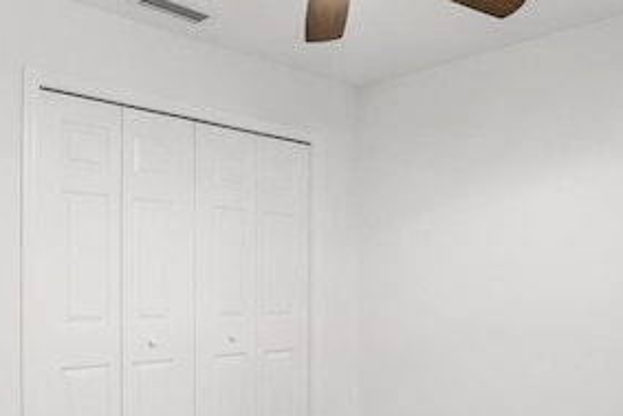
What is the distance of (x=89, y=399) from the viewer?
3.35m

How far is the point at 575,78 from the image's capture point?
3352mm

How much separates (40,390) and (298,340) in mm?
1469

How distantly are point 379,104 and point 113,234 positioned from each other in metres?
1.87

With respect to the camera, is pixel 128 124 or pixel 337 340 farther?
pixel 337 340

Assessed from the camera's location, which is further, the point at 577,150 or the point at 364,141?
the point at 364,141

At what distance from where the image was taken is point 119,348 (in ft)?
11.4

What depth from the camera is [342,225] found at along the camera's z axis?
441cm

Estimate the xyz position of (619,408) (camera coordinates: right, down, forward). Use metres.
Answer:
(1.48, 0.96, 2.95)

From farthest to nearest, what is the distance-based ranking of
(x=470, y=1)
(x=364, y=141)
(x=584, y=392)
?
(x=364, y=141) → (x=584, y=392) → (x=470, y=1)

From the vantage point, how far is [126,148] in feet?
11.8

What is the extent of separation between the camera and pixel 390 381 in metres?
4.13

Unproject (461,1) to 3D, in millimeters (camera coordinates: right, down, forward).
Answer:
(543, -727, 2438)

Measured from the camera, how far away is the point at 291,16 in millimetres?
3500

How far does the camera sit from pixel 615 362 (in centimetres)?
300

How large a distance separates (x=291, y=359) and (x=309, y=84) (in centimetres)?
170

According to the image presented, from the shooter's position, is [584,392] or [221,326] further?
[221,326]

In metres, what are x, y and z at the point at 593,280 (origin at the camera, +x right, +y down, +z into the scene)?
(1.40, 0.35, 3.14)

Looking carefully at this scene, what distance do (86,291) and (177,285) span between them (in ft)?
1.50

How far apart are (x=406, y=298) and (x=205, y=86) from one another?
165 centimetres

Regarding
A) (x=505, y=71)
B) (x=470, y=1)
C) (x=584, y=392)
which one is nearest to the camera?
(x=470, y=1)

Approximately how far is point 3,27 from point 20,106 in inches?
13.0

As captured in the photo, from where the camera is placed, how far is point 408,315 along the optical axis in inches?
161
